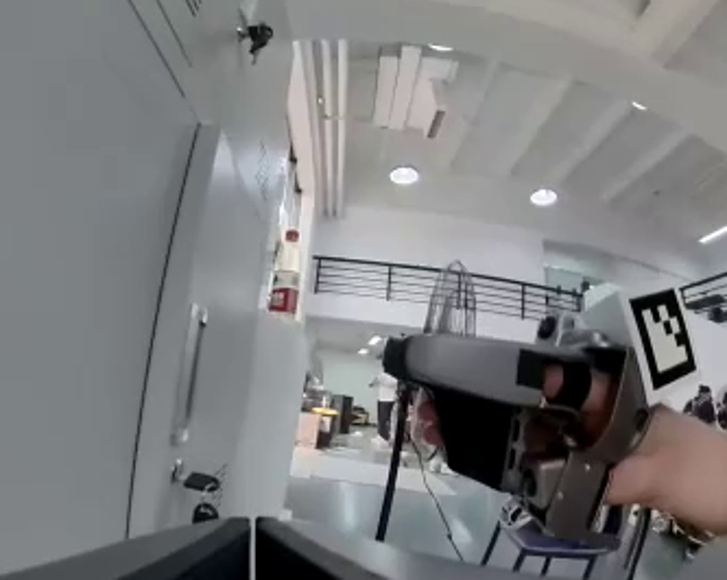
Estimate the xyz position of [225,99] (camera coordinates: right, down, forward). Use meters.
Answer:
(-0.121, -0.196, 0.297)

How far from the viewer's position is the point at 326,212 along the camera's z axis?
6607 millimetres

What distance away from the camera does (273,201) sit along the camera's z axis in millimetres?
552

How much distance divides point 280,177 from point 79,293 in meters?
0.52

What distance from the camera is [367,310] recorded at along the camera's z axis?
249.82 inches

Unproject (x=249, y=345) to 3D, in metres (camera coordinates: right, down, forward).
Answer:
(-0.161, 0.078, 0.451)

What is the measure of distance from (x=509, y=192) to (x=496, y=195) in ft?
0.78

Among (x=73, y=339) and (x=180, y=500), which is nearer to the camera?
(x=73, y=339)

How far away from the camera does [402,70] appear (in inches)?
167.38

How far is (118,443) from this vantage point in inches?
5.61

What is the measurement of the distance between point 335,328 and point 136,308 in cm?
591.0

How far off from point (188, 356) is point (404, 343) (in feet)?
0.50

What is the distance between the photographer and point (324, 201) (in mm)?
6396

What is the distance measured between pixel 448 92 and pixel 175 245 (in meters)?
5.25

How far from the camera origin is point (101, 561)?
4.3 centimetres

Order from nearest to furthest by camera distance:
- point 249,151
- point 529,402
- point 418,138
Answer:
point 529,402
point 249,151
point 418,138

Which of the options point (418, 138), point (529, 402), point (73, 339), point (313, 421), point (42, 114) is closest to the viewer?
point (42, 114)

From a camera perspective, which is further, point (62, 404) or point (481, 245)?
point (481, 245)

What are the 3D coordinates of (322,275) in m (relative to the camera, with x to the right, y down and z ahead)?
(-0.774, -0.280, 6.401)

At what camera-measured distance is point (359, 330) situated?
19.908 feet

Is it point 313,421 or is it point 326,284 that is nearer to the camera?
point 313,421

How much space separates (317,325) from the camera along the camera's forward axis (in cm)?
600.6

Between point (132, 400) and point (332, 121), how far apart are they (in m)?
5.32
